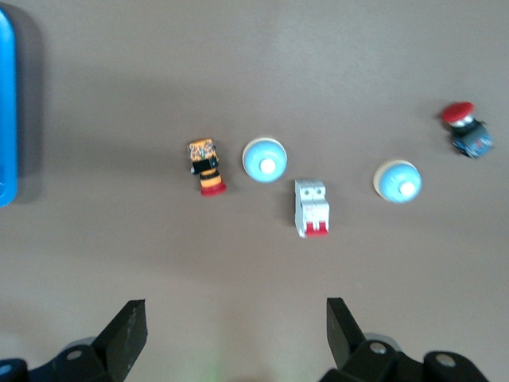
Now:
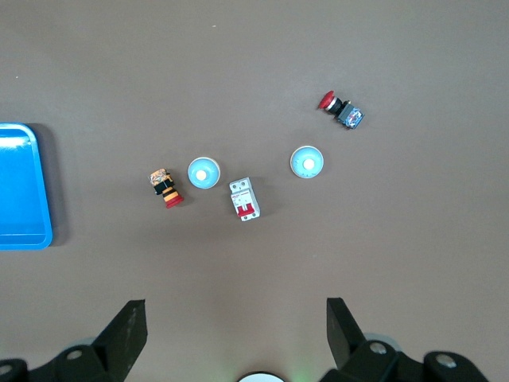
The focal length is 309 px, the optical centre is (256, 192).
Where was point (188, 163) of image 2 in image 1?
[247, 141]
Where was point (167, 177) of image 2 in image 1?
[213, 154]
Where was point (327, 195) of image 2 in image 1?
[400, 224]
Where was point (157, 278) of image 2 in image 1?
[157, 273]
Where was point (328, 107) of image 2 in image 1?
[456, 123]
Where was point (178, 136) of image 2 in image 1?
[243, 98]
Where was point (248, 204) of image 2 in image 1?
[322, 223]
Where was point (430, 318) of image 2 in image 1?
hidden
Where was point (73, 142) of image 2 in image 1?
[76, 58]
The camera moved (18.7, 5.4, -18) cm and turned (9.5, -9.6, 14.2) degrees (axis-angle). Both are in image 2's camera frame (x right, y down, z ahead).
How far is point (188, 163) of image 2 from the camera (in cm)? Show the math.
Same point in image 1: (247, 141)
Lens distortion: small
Corrected for the turn = (247, 141) rotated by (-9.5, 9.6, -14.2) degrees = (293, 189)
Parallax in x = 293 - 188 = 105 px
Pixels from centre = 293 - 256 = 37 px
Depth = (focal length * move right - pixels from centre * move ahead) / parallax = (309 * 18.7 - 37 * (-18)) / 105 = (5778.3 - (-666)) / 105 = 6444.3 / 105 = 61.4 cm
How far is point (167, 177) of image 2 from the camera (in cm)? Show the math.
Same point in image 1: (213, 154)
Lens distortion: small
Corrected for the turn = (213, 154) rotated by (-9.5, 9.6, -14.2) degrees = (263, 210)
Parallax in x = 263 - 167 = 96 px
Pixels from centre = 263 - 256 = 7 px
Depth = (focal length * move right - pixels from centre * move ahead) / parallax = (309 * 18.7 - 7 * (-18)) / 96 = (5778.3 - (-126)) / 96 = 5904.3 / 96 = 61.5 cm
